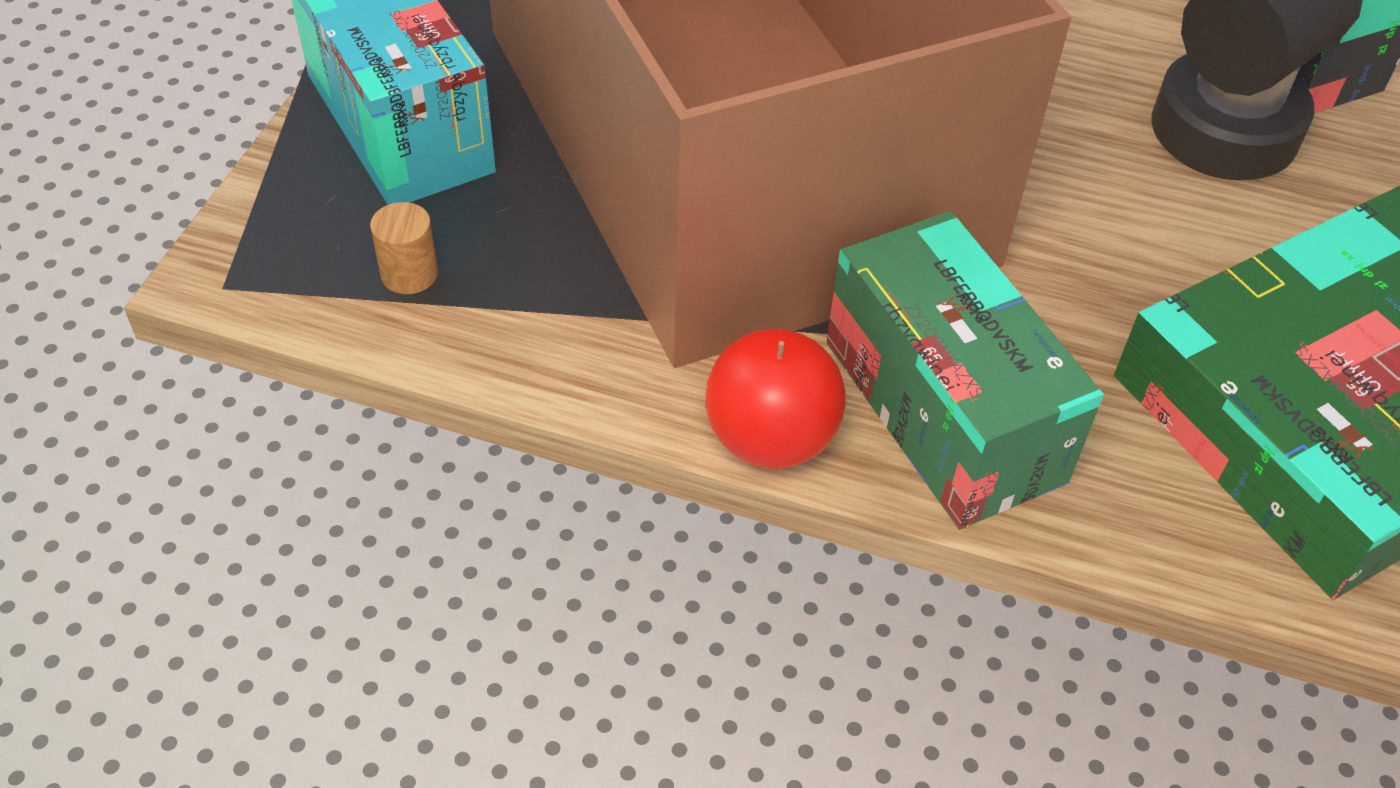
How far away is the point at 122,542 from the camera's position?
1662mm

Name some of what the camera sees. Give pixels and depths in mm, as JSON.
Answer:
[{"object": "box", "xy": [959, 368], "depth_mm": 688}]

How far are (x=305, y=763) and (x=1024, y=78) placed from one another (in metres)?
1.100

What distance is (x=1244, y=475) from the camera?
721 mm

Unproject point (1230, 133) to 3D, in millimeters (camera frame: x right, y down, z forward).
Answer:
(306, -150, 855)

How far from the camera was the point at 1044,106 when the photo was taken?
0.740 m

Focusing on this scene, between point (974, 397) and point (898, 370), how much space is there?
0.175 ft

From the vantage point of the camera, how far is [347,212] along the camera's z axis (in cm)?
84.2

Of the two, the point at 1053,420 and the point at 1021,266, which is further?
the point at 1021,266

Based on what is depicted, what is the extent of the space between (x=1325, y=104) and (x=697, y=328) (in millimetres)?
444

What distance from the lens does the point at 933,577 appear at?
1.665 metres

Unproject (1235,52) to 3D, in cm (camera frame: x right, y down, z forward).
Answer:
(29.7, -19.0, 82.3)

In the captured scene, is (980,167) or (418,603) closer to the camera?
(980,167)

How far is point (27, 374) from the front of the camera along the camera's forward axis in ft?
5.926

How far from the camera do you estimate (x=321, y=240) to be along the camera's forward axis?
32.58 inches

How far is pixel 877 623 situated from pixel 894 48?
890 millimetres

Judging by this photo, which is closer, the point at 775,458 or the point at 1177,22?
the point at 775,458

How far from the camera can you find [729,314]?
2.501 feet
